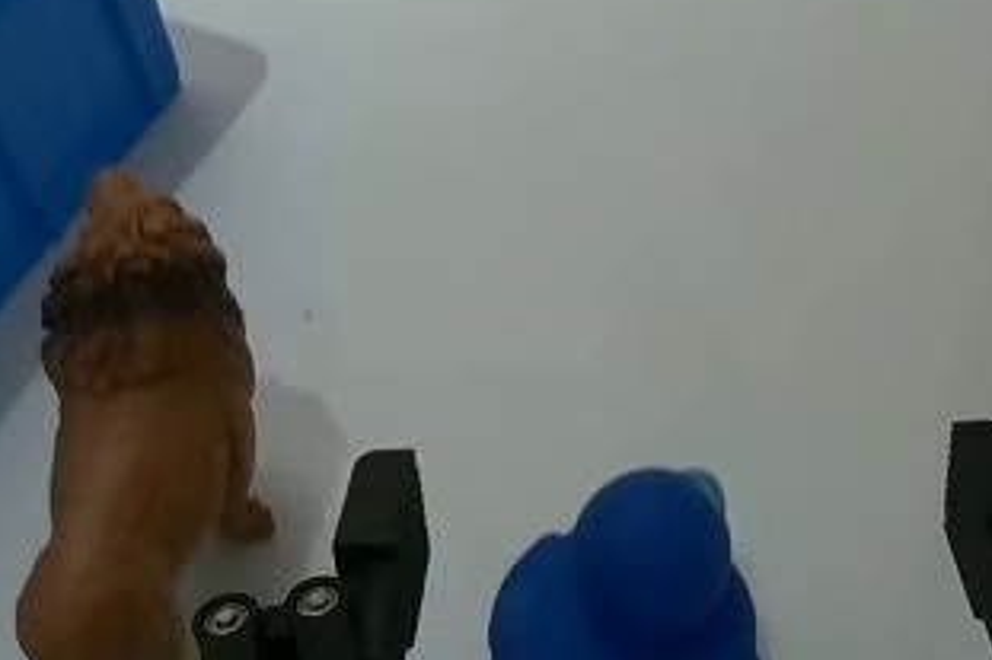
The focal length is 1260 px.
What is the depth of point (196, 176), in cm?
31.8
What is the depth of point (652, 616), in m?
0.19
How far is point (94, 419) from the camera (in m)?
0.20
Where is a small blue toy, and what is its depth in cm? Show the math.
Location: (623, 620)
Edges: (492, 630), (747, 590)
Size in pixels = sqrt((747 - 492)**2 + (630 - 590)**2) = 258 px
True size ~ 4.3 cm
Distance = focal length * true size / size in pixels = 1260 * 4.3 / 258 = 21.0 cm
